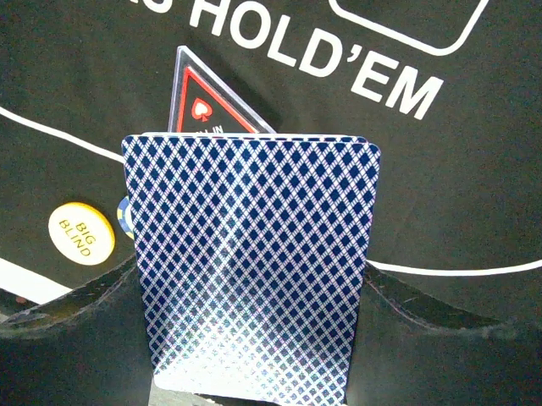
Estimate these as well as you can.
depth gap the point at (86,248) vs the point at (203,159)	17.0 centimetres
the point at (109,34) camera depth	20.1 centimetres
the point at (138,231) z distance from camera	9.9 centimetres
